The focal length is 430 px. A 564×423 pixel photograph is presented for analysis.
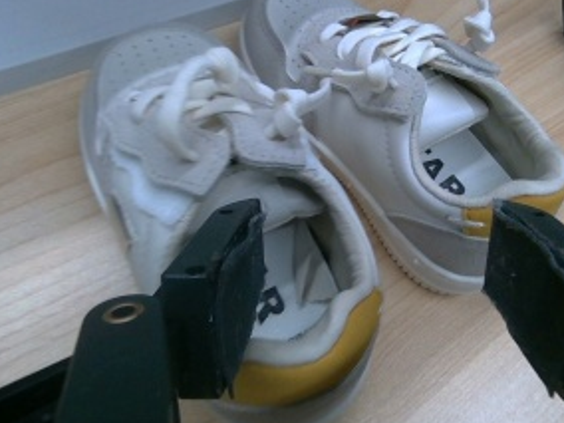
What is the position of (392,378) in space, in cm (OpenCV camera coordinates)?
(4.1, 6.2, 15.7)

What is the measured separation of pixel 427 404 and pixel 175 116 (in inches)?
5.16

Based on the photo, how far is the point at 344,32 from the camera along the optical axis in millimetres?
155

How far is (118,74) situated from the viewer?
0.159 metres

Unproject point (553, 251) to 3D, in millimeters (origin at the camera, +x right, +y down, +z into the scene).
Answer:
(49, 7, 72)

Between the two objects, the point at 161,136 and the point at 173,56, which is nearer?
the point at 161,136

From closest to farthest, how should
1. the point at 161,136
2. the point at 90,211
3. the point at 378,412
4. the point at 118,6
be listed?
the point at 161,136
the point at 378,412
the point at 90,211
the point at 118,6

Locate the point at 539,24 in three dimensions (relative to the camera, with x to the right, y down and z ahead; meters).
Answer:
(0.160, -0.116, 0.248)

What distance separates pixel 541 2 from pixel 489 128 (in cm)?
16.6

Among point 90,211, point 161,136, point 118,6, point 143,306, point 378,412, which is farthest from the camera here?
point 118,6

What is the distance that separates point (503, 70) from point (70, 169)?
223 mm

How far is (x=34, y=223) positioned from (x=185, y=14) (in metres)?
0.118

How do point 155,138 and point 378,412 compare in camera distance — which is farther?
point 378,412

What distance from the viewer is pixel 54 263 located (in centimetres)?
17.0

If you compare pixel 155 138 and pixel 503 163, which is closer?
pixel 155 138

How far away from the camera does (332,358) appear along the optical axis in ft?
0.342

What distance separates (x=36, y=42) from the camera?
0.202m

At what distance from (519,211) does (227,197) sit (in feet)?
0.214

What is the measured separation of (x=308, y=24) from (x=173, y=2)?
88 millimetres

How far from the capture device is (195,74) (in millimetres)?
119

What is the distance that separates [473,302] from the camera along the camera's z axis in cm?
17.1

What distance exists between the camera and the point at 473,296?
17.2cm

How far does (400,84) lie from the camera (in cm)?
13.6
